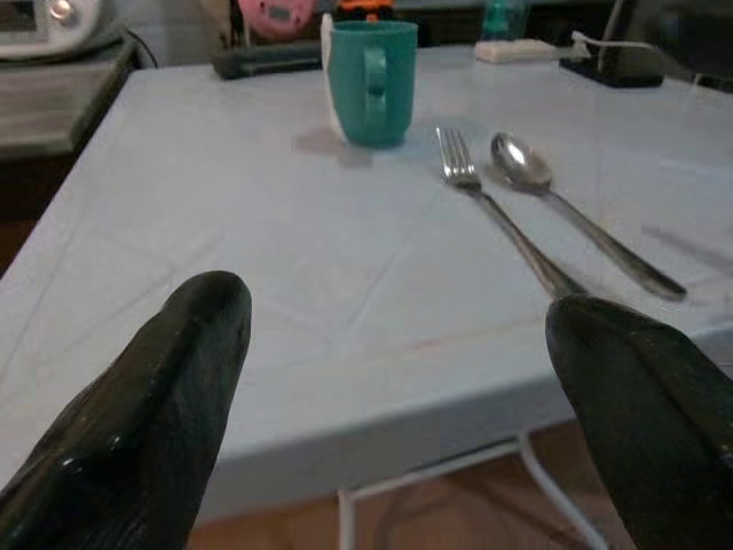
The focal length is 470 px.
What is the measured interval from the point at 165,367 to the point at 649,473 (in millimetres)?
72

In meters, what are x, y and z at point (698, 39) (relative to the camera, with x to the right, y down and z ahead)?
(0.131, -0.094, 0.184)

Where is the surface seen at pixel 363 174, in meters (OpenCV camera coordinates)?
(-0.005, -0.077, 0.360)

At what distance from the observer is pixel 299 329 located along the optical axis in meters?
0.218

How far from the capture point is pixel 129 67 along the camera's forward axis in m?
0.836

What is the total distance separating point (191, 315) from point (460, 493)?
0.919 meters

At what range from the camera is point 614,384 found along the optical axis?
0.251ft

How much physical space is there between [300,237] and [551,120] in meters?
0.330

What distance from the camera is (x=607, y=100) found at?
0.552 m

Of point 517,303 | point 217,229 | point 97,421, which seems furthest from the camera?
point 217,229

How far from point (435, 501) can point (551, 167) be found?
2.329ft

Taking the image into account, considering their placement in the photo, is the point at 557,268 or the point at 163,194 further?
the point at 163,194

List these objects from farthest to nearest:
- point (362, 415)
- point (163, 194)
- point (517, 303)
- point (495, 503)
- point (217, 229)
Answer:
point (495, 503) → point (163, 194) → point (217, 229) → point (517, 303) → point (362, 415)

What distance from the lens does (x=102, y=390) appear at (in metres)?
0.062

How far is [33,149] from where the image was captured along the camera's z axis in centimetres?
44.8

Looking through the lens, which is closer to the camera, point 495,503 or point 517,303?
point 517,303

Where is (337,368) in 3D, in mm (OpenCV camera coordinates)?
(-14, 40, 198)

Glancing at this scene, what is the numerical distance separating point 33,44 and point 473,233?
788mm

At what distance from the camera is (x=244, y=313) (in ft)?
0.326

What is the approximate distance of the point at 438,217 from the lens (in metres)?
0.303

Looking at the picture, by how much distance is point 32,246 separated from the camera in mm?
276

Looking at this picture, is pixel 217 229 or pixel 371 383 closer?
pixel 371 383

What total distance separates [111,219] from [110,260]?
5.6 centimetres
